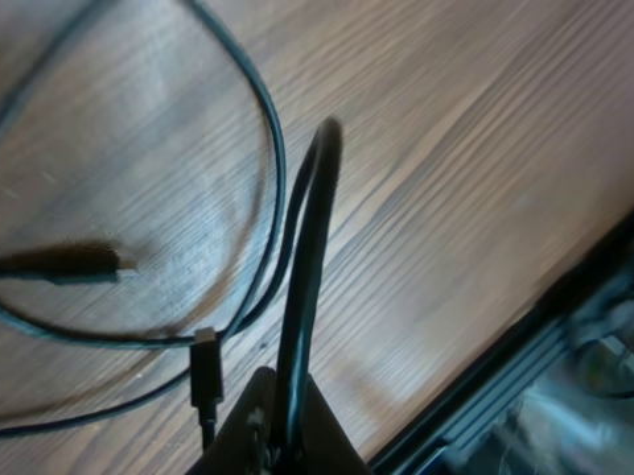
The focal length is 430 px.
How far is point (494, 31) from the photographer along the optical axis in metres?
0.197

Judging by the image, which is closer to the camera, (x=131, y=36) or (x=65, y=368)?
(x=131, y=36)

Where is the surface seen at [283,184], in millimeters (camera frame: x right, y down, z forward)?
(-14, -22, 174)

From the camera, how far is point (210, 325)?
189 millimetres

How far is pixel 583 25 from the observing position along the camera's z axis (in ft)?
0.735

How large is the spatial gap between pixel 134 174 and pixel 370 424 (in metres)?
0.230

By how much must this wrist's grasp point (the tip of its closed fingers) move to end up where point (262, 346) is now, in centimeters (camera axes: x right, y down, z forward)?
(-2.0, 2.0, 11.5)

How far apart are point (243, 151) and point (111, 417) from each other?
0.431 feet

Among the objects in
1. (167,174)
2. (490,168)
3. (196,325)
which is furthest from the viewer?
(490,168)

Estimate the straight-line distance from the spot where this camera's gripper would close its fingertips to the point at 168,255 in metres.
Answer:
0.090

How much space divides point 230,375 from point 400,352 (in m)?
0.114

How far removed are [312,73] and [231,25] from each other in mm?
35

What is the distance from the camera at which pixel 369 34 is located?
0.167 metres

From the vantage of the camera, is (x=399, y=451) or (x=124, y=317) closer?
(x=124, y=317)

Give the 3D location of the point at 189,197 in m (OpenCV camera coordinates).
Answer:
(-0.048, -0.015, 0.158)

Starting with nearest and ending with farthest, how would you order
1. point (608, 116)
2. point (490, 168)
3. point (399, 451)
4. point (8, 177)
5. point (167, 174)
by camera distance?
point (8, 177), point (167, 174), point (490, 168), point (608, 116), point (399, 451)

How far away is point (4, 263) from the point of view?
5.33 inches

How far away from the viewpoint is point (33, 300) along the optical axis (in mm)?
145

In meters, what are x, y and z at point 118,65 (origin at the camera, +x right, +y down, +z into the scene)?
(-0.062, -0.053, 0.128)

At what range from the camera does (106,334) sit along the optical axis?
16.5cm

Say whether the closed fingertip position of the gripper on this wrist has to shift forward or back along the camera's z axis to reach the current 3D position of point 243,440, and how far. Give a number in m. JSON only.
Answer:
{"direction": "back", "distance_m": 0.033}

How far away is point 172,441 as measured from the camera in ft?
0.683

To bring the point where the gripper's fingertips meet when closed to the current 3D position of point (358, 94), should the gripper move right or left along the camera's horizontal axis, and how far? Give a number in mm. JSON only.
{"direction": "right", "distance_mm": 24}

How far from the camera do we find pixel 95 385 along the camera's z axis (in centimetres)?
17.3

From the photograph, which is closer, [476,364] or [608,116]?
[608,116]

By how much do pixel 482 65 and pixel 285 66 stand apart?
0.329ft

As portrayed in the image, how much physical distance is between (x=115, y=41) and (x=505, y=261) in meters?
0.254
